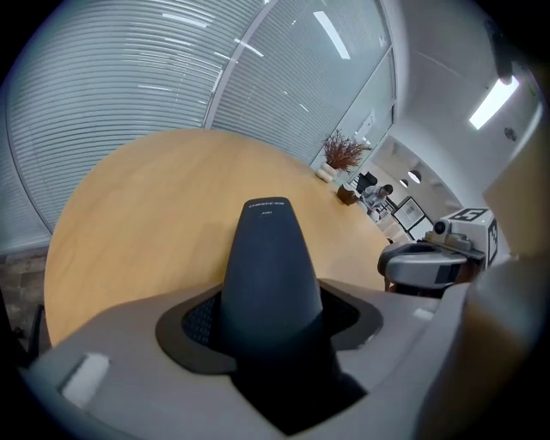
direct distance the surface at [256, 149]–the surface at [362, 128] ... 178.0 centimetres
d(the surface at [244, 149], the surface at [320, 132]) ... 98.2 centimetres
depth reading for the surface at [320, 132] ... 102.3 centimetres
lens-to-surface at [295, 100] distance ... 66.7 centimetres
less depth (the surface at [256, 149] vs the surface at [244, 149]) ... The surface at [244, 149]
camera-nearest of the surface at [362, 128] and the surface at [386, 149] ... The surface at [362, 128]
